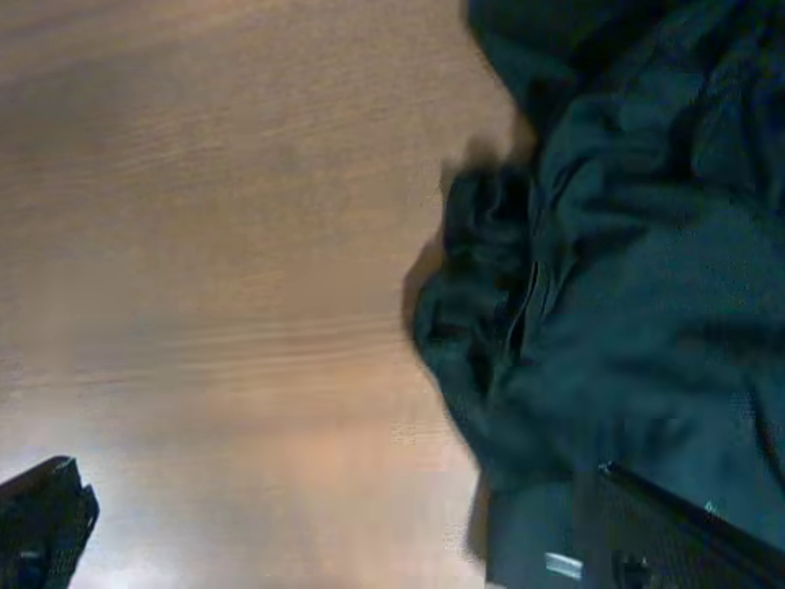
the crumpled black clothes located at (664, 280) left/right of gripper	right
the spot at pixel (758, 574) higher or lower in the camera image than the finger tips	lower
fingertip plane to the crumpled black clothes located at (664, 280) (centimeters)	24
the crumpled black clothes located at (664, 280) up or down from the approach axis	down
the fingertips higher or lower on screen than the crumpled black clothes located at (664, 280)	lower
